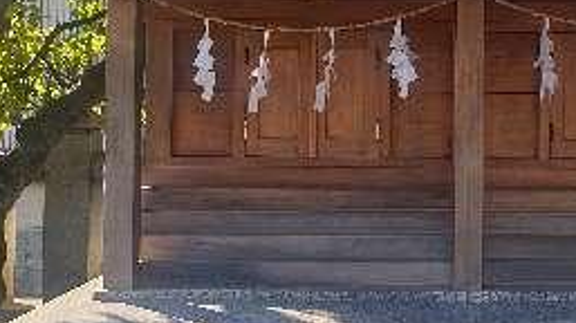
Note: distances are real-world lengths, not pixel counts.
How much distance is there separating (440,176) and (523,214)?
0.59 metres

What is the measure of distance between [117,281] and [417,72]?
7.53 feet

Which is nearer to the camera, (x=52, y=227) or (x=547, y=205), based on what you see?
(x=547, y=205)

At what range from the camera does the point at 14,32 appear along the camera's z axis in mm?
11855

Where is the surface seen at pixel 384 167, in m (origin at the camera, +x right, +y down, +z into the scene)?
(0.63, 0.04, 7.36)

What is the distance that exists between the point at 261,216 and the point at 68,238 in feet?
12.6

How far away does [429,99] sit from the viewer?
7.32m

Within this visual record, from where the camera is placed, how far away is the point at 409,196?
23.9 feet

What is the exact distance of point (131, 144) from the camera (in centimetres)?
716

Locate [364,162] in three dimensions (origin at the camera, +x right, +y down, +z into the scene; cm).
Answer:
(50, 1, 738)

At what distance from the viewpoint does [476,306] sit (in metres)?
6.87

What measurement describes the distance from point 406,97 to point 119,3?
189 cm

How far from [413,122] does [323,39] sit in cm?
80

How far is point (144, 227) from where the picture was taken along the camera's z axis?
7549 mm

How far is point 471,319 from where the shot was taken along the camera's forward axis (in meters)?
6.41

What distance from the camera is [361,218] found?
727 cm

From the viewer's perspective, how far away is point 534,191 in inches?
283

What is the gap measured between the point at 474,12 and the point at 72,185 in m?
5.18

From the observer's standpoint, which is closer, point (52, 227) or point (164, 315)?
point (164, 315)

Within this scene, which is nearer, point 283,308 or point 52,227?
point 283,308

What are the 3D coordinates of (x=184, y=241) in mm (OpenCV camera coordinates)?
(-648, 506, 7450)
